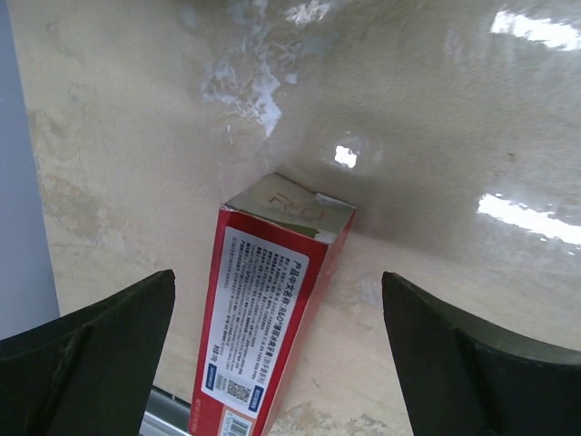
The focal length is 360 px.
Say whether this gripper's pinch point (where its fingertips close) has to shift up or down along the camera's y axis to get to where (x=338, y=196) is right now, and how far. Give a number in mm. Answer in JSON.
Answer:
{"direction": "up", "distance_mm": 36}

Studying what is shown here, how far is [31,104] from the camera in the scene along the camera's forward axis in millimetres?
212

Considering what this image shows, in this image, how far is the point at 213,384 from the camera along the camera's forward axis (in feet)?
0.647

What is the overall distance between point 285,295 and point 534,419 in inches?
4.06

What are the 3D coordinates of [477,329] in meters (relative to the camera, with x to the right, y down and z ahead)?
(0.044, 0.026, 0.086)

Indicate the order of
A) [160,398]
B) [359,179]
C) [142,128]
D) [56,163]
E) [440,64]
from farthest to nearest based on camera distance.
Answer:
1. [160,398]
2. [56,163]
3. [142,128]
4. [359,179]
5. [440,64]

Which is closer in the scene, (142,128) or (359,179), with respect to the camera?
(359,179)

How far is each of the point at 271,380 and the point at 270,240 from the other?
8.4 centimetres

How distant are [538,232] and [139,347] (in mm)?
158

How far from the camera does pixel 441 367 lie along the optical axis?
8.9 cm

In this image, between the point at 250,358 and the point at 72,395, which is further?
the point at 250,358

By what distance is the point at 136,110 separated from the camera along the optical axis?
0.187 metres

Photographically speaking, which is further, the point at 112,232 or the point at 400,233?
the point at 112,232

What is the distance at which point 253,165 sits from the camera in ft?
0.581

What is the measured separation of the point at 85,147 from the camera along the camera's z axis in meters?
0.211

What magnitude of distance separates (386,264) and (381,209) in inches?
1.18

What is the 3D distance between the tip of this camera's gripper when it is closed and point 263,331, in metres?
0.033

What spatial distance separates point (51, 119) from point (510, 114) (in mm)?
243

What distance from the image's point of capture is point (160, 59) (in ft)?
0.557

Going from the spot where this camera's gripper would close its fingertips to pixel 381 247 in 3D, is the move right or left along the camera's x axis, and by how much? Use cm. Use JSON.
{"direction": "right", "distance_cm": 5.0}

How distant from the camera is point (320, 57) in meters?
0.145

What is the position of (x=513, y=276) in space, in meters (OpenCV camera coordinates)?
(0.097, 0.025, 0.157)

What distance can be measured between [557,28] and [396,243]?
10.0cm

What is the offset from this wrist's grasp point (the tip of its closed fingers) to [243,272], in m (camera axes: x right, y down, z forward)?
(-0.014, -0.002, 0.004)

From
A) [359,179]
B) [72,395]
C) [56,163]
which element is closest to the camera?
[72,395]

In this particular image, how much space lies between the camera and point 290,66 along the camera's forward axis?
0.151m

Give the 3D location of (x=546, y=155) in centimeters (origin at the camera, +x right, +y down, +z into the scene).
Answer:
(9.5, -2.5, 13.3)
